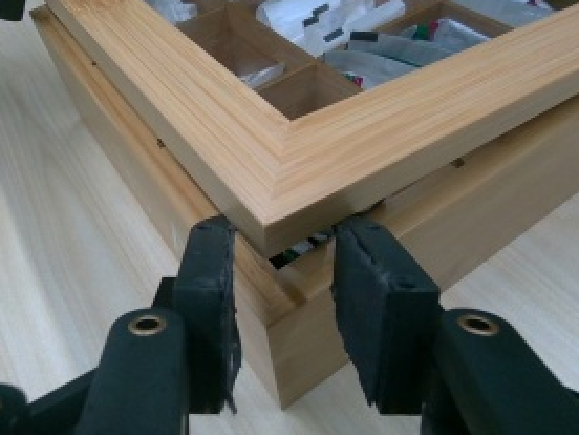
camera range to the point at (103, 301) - 20.6 cm
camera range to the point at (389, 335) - 7.7 cm
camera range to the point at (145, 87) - 12.0 cm
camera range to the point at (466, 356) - 6.4 cm
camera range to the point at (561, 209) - 22.9 cm
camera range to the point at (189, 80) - 12.2 cm
